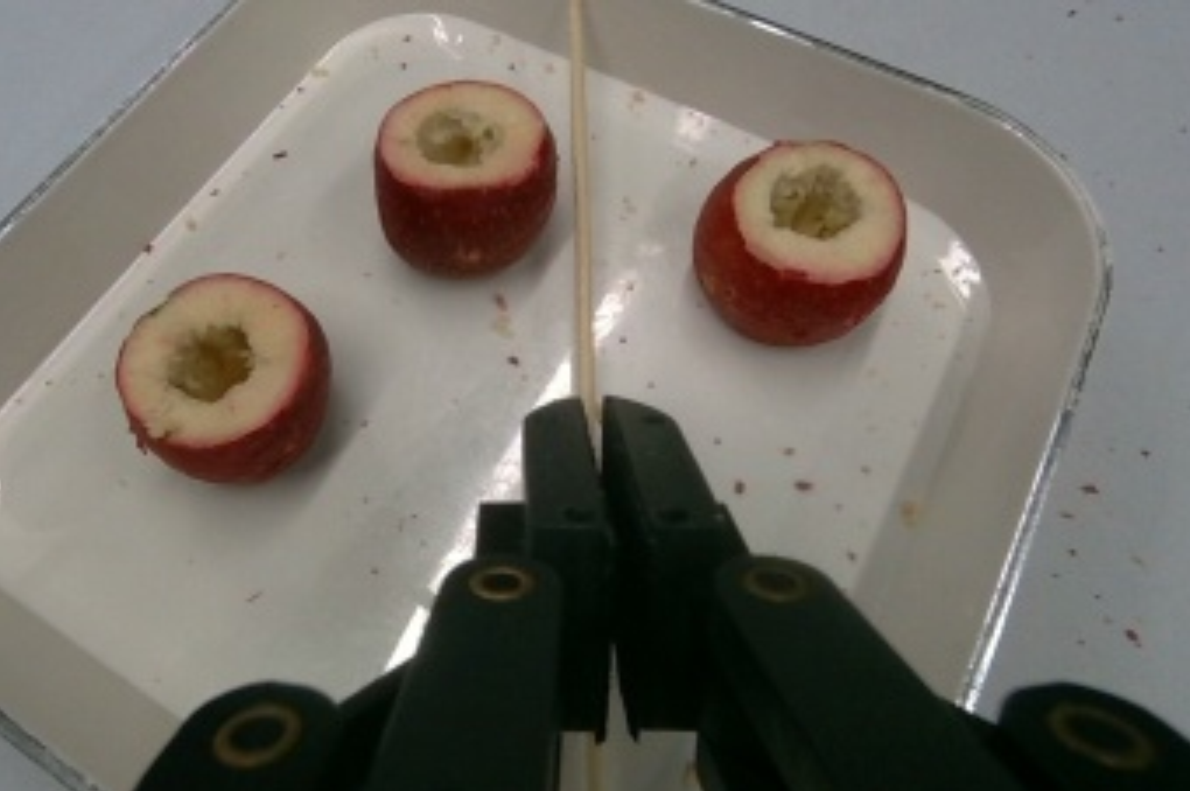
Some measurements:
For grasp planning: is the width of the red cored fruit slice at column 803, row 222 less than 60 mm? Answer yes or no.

yes

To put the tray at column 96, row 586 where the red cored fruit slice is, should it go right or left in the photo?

right

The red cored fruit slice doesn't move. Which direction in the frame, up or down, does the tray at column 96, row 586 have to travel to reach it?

up

